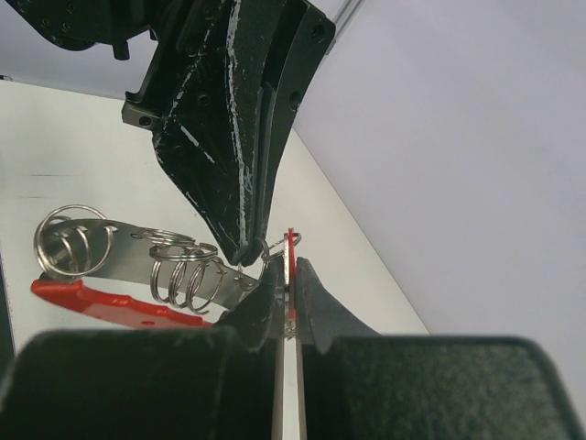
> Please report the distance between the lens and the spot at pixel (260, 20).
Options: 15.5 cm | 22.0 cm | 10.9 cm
15.5 cm
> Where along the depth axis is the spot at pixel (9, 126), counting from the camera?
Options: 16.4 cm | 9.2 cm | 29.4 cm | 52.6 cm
52.6 cm
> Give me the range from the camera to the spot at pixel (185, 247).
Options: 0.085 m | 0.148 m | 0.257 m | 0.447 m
0.148 m
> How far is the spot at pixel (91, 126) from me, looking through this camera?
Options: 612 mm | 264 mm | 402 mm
612 mm
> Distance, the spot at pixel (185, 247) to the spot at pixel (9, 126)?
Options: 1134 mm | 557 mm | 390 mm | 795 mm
557 mm
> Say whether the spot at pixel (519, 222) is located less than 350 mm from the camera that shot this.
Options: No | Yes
No
